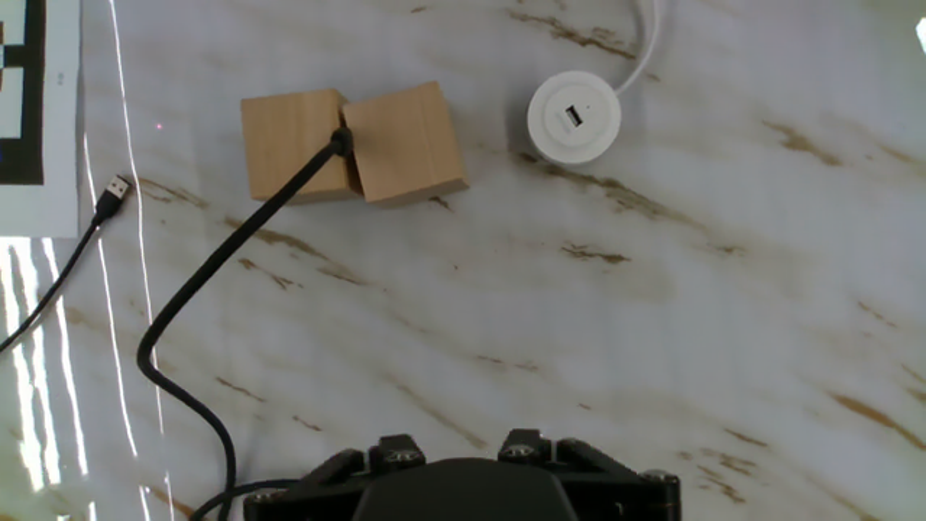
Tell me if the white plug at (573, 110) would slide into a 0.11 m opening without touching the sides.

Yes.

